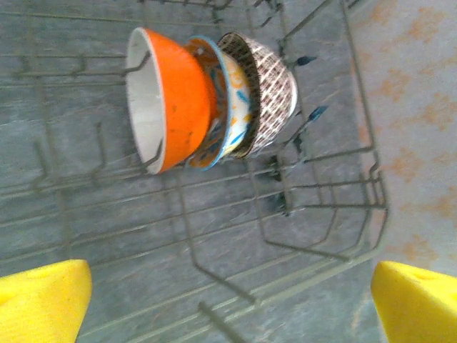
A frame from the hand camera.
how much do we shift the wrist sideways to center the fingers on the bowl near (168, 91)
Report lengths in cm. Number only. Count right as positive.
-4.3
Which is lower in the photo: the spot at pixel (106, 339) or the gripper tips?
the spot at pixel (106, 339)
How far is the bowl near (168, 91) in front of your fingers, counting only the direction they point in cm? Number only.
12.3
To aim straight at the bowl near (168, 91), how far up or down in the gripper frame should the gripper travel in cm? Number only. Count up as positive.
3.8
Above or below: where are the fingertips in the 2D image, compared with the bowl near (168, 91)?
below
